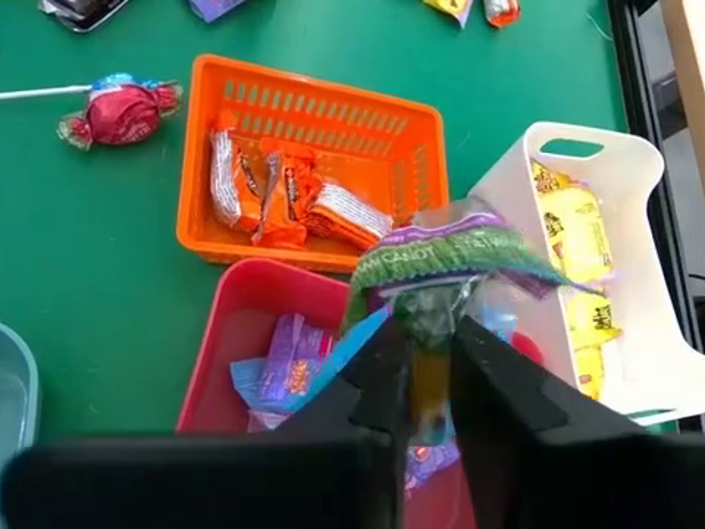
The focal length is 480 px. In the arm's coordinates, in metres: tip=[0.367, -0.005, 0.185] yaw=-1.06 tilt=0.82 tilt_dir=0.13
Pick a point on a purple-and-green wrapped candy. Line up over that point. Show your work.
Purple-and-green wrapped candy: pixel (457, 257)
Where the gripper would land: (273, 411)
Error right in the picture: about 0.002 m
Error up in the picture: about 0.016 m
Picture right, in the arm's axes = (cos(yaw), sin(yaw)) = (cos(-1.06), sin(-1.06)) = (0.489, -0.872)
Picture up, in the arm's axes = (-sin(yaw), cos(yaw)) = (0.872, 0.489)
Move = error right * picture right + error up * picture up = 0.002 * (0.489, -0.872) + 0.016 * (0.872, 0.489) = (0.015, 0.006) m
Target = tip + move = (0.367, -0.005) + (0.015, 0.006) = (0.382, 0.001) m
Length of the move = sqrt(0.015^2 + 0.006^2) = 0.016 m
Lined up before moving (within 0.02 m)? 0.016 < 0.02, so yes
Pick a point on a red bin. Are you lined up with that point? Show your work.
Red bin: pixel (237, 319)
Where the gripper would land: (273, 411)
Error right in the picture: about -0.026 m
Error up in the picture: about 0.049 m
Picture right, in the arm's axes = (cos(yaw), sin(yaw)) = (cos(-1.06), sin(-1.06)) = (0.489, -0.872)
Picture up, in the arm's axes = (-sin(yaw), cos(yaw)) = (0.872, 0.489)
Move = error right * picture right + error up * picture up = -0.026 * (0.489, -0.872) + 0.049 * (0.872, 0.489) = (0.030, 0.047) m
Target = tip + move = (0.367, -0.005) + (0.030, 0.047) = (0.397, 0.042) m
Length of the move = sqrt(0.030^2 + 0.047^2) = 0.056 m
Lined up (within 0.02 m)? 0.056 >= 0.02, so no
